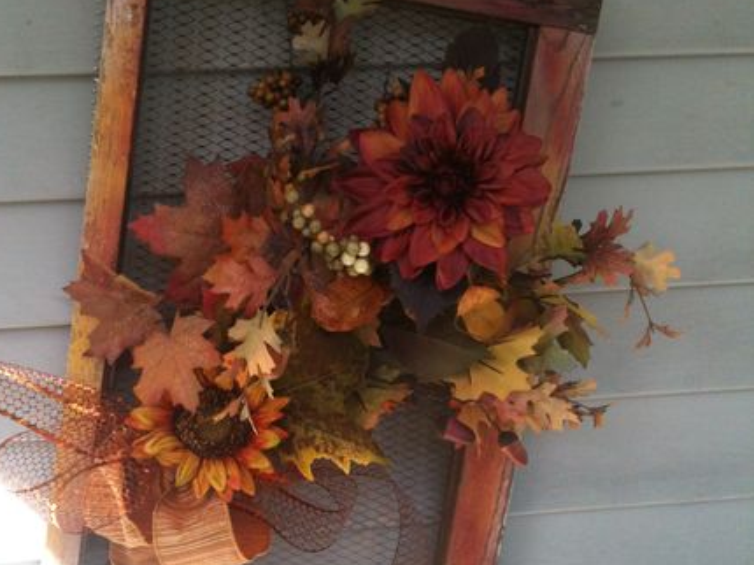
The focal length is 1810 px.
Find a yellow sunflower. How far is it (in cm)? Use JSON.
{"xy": [213, 439], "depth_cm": 149.4}
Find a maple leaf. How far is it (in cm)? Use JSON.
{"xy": [190, 227], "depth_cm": 148.8}
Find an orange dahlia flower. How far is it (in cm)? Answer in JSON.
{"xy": [446, 179], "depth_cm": 141.5}
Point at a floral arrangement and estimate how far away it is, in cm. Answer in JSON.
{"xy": [356, 285], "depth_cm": 147.3}
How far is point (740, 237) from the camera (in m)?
1.74
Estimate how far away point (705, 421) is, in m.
1.81
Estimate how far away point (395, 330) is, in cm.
152.4
